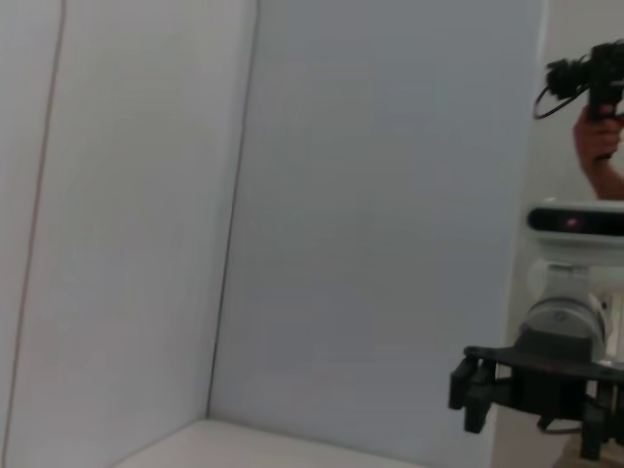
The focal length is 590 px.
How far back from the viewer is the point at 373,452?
78.7cm

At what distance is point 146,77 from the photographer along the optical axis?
0.632 metres

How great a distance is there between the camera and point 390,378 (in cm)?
78.8

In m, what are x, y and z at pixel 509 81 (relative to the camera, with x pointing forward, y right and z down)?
(0.768, 0.261, -0.199)

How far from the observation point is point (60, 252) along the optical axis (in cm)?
52.9

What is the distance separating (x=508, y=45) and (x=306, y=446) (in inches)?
22.90

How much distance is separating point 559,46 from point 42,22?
5.141ft

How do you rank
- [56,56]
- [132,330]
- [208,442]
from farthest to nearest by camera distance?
[208,442]
[132,330]
[56,56]

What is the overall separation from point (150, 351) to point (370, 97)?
1.427ft

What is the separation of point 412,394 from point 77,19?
58.2cm

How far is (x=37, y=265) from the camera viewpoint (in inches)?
19.78

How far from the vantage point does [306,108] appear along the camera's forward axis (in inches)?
32.72

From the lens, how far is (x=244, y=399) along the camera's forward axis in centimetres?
83.7

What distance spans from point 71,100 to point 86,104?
0.019 metres

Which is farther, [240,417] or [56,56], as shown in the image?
[240,417]

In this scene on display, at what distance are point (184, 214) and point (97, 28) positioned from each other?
24.4cm

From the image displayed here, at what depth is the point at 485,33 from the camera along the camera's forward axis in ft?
2.540

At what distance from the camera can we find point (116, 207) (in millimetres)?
601

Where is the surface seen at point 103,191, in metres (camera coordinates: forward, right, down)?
(0.580, -0.196, -0.044)

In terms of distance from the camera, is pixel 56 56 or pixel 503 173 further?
pixel 503 173

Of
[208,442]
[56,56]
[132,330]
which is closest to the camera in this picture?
[56,56]

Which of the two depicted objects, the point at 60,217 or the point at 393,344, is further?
the point at 393,344

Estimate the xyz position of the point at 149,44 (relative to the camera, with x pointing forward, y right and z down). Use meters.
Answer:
(0.632, -0.164, -0.203)
